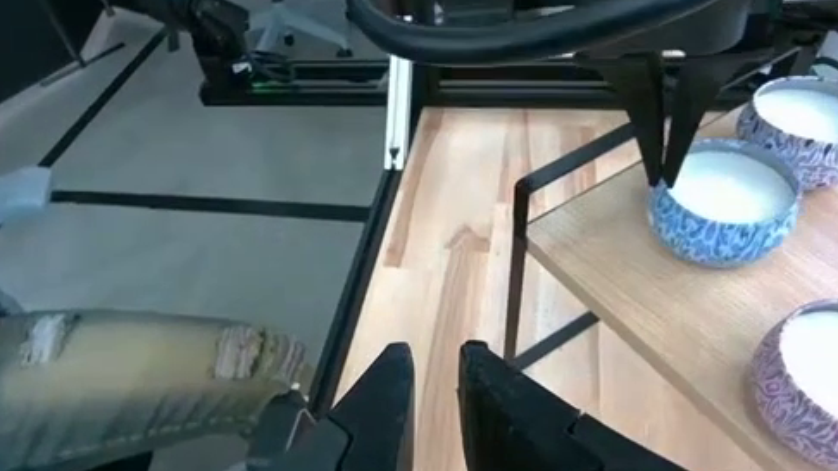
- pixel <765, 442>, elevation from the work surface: 14 centimetres
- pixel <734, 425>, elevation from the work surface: 14 centimetres
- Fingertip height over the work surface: 27 centimetres
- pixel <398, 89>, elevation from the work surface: 6 centimetres
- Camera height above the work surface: 37 centimetres
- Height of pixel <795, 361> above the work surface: 18 centimetres
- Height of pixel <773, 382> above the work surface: 17 centimetres
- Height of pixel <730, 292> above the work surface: 15 centimetres
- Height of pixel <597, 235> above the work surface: 15 centimetres
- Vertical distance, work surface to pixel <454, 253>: 0 centimetres
